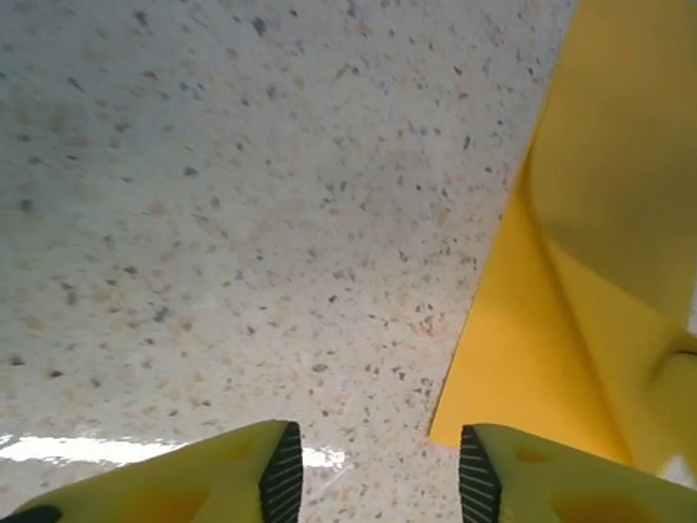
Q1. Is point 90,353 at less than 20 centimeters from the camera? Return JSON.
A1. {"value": true}

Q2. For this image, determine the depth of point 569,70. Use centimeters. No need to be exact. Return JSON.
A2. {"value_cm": 20}

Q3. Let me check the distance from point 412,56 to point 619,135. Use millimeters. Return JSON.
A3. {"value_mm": 99}

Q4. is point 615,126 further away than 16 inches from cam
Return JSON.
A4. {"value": false}

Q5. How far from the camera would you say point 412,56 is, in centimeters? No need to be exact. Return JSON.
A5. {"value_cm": 16}

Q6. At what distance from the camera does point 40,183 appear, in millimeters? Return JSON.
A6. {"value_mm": 124}

